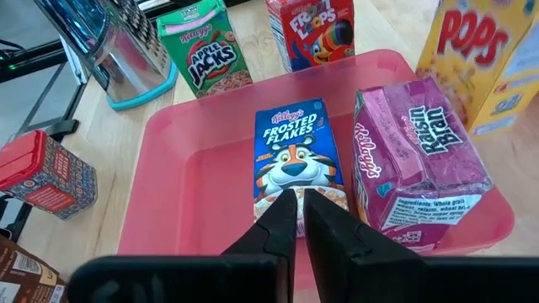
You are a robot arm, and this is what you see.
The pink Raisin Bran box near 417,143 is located 2.6 in from the end effector's fingertips.
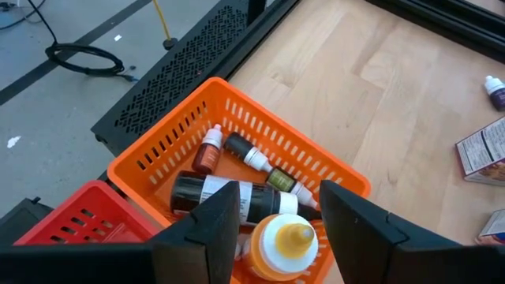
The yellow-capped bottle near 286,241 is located 1.0 in from the end effector's fingertips.
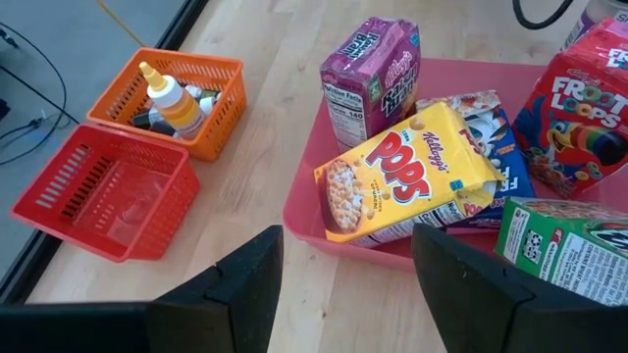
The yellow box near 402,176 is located 5.1 in from the end effector's fingertips.
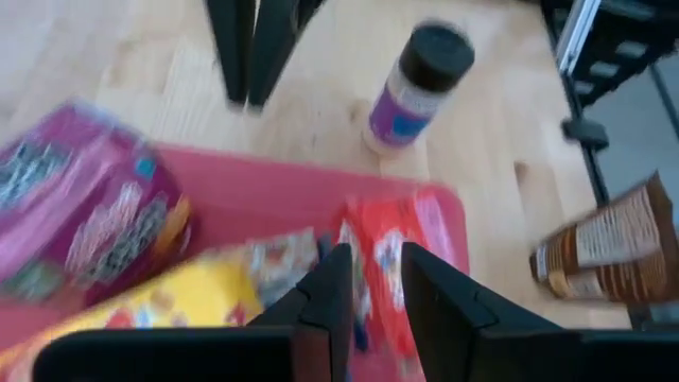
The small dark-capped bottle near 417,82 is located 6.1 in from the end effector's fingertips.
